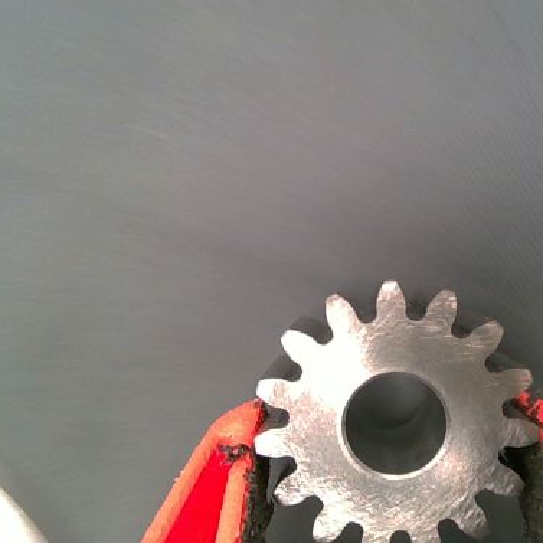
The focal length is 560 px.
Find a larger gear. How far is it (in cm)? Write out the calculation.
Location: (388, 503)
Endpoints: (391, 282), (398, 530)
Size in pixels = √((398 − 391)² + (530 − 282)²) = 248 px
Real size ≈ 3.5 cm
Distance = focal length × real size / size in pixels = 560 × 3.5 / 248 = 7.9 cm
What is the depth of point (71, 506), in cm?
12.1
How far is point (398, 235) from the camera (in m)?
0.121
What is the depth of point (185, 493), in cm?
6.8
